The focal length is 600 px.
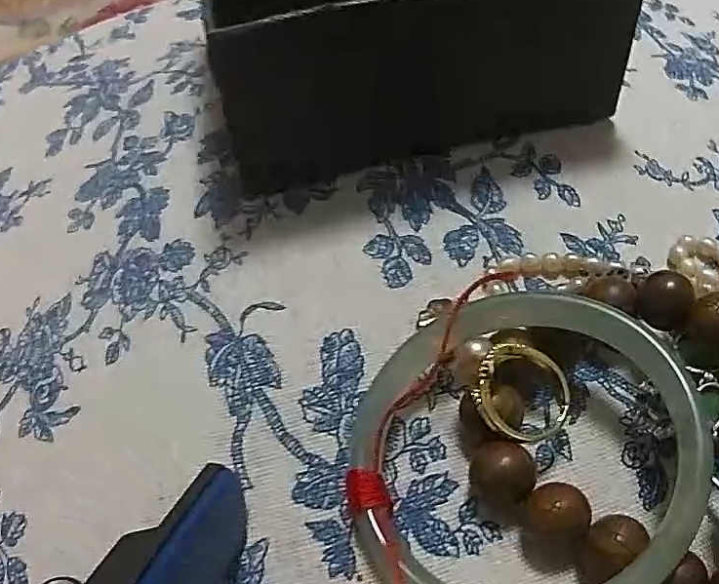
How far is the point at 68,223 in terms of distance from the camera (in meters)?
0.183

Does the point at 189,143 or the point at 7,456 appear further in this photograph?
the point at 189,143

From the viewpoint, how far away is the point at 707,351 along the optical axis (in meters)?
0.107

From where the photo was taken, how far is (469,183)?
175 mm

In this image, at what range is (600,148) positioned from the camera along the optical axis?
0.597 feet

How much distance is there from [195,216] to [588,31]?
13.1cm

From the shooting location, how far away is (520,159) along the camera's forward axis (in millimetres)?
181

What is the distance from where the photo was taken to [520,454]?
109 millimetres

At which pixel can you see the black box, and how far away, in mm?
[419, 22], 146 mm

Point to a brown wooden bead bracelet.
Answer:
(584, 512)

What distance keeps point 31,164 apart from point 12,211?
26 millimetres

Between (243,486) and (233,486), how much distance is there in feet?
0.036

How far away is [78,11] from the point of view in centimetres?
100.2

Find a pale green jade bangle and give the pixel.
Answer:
[538, 461]

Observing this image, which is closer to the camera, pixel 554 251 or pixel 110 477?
pixel 110 477

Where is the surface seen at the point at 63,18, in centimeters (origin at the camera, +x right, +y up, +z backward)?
(-60.8, 52.2, -99.2)

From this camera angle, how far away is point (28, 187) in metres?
0.199

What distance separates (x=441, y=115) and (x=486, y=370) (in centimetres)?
8.7

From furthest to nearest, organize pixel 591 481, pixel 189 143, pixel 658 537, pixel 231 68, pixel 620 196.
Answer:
pixel 189 143, pixel 620 196, pixel 231 68, pixel 591 481, pixel 658 537

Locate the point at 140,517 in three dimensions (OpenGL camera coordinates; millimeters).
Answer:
(-50, -49, -121)
